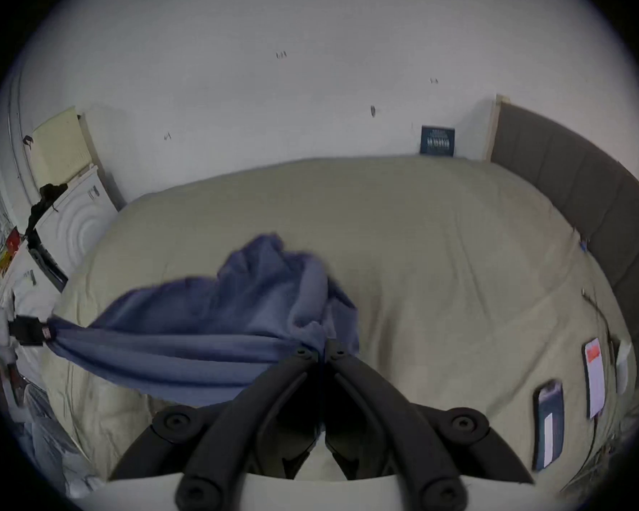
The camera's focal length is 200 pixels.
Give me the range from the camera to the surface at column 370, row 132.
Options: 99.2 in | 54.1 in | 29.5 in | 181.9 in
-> 29.5 in
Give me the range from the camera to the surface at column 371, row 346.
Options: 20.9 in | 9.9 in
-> 9.9 in
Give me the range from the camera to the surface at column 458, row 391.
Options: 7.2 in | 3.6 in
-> 7.2 in
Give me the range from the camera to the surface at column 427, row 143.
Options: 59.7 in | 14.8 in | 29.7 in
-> 29.7 in
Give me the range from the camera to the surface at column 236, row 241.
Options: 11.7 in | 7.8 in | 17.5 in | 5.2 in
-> 17.5 in
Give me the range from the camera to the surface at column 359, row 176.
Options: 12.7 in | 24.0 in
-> 24.0 in
